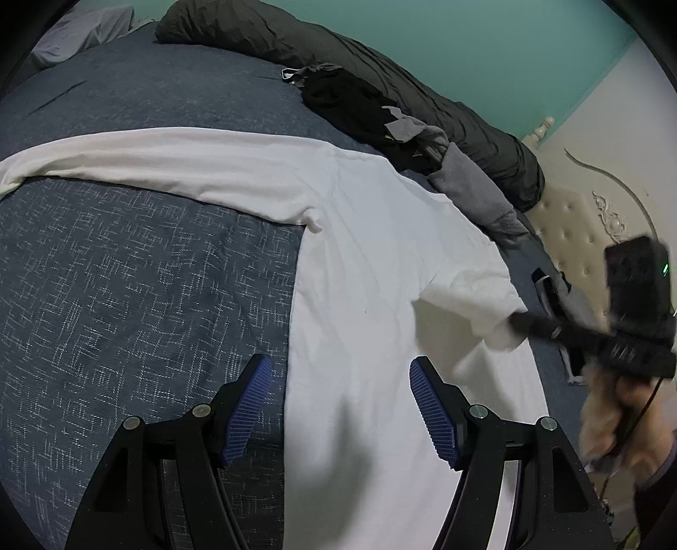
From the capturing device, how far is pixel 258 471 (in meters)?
0.14

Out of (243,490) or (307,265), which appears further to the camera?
(307,265)

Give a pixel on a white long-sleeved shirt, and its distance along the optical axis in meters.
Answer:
[371, 236], 0.324 meters

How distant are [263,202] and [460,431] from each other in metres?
0.26

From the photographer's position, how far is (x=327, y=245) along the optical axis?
266 millimetres

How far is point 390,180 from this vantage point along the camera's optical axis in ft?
1.49

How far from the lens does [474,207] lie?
1.921ft

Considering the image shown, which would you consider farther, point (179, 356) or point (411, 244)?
point (411, 244)

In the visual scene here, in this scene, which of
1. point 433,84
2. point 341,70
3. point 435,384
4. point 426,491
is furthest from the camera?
point 433,84

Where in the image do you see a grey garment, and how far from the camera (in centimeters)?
(473,186), 56.6 centimeters

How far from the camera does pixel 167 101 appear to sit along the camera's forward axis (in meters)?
0.26

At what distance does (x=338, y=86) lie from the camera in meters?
0.51

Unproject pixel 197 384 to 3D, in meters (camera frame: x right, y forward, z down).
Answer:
(-0.097, 0.150, 0.067)

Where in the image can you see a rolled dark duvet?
[296, 37]

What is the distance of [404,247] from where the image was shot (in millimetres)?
349

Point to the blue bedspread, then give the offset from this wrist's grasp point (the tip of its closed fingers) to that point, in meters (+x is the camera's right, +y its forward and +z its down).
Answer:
(126, 275), offset (-0.164, 0.021, -0.043)

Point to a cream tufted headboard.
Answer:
(572, 221)

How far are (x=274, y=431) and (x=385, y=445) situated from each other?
9.6 centimetres

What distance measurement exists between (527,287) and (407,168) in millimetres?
474

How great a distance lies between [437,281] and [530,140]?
1415 millimetres

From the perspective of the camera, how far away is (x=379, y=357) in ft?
0.78

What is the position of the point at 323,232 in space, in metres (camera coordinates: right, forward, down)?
(-0.017, 0.266, -0.055)
